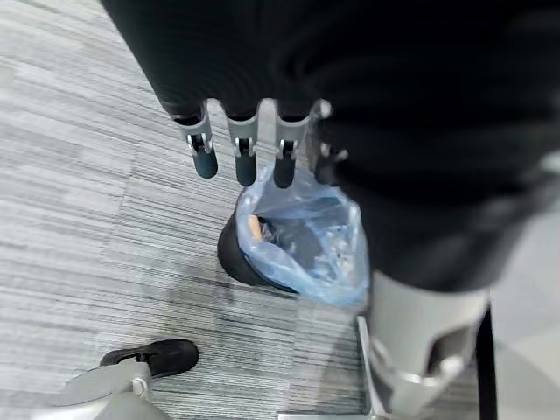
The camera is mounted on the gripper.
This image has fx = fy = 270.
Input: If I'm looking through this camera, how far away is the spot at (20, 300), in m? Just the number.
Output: 0.486
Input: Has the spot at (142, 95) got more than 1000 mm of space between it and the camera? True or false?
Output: False
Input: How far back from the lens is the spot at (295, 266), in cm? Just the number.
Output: 37.9
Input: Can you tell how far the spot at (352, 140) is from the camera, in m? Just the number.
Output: 0.058
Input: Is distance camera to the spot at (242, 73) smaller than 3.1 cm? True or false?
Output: False
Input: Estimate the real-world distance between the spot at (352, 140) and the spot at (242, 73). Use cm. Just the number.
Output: 3.4
